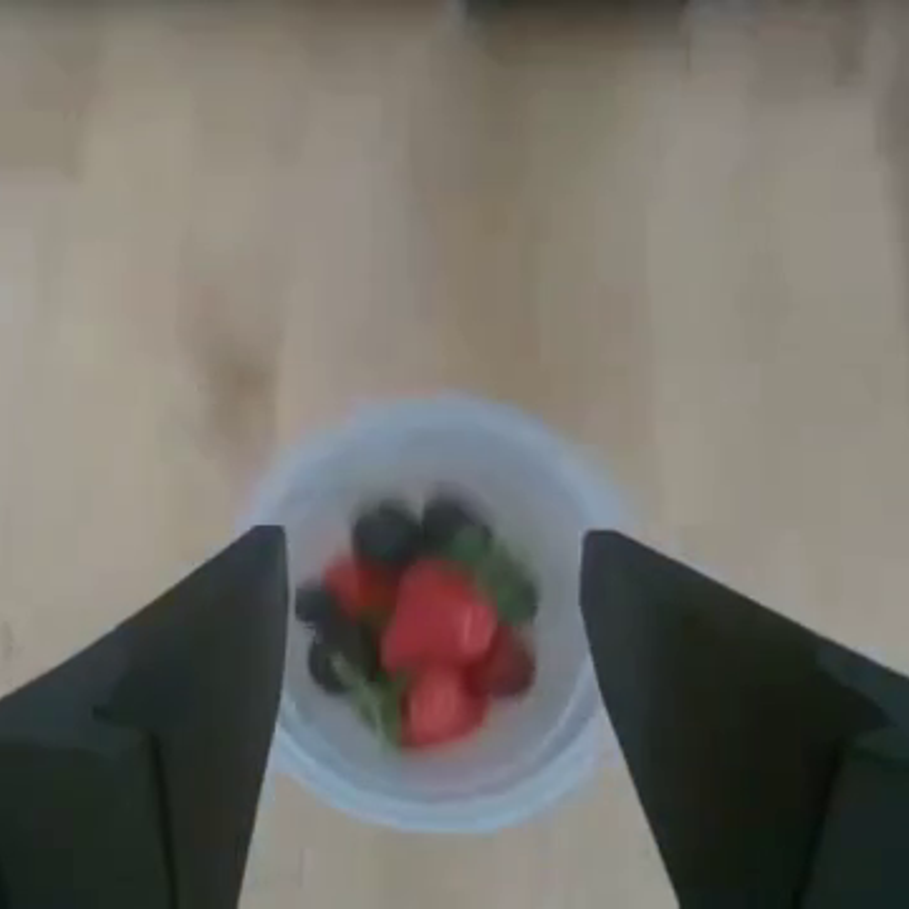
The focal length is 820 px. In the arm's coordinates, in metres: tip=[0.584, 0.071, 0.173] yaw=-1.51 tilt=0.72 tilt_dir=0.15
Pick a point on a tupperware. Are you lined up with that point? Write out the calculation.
Tupperware: pixel (430, 619)
Going straight down, the gripper lands at: (424, 682)
Gap right in the image ≈ 0.002 m
Gap up in the image ≈ 0.017 m
Image right, in the arm's axes = (cos(yaw), sin(yaw)) = (cos(-1.51), sin(-1.51)) = (0.061, -0.998)
Image up, in the arm's axes = (-sin(yaw), cos(yaw)) = (0.998, 0.061)
Move = gap right × image right + gap up × image up = 0.002 × (0.061, -0.998) + 0.017 × (0.998, 0.061) = (0.017, -0.001) m
Goal = tip + move = (0.584, 0.071) + (0.017, -0.001) = (0.601, 0.070) m
Distance to move = √(0.017² + (-0.001)²) = 0.017 m
Lined up (within 0.02 m)? 0.017 < 0.02, so yes
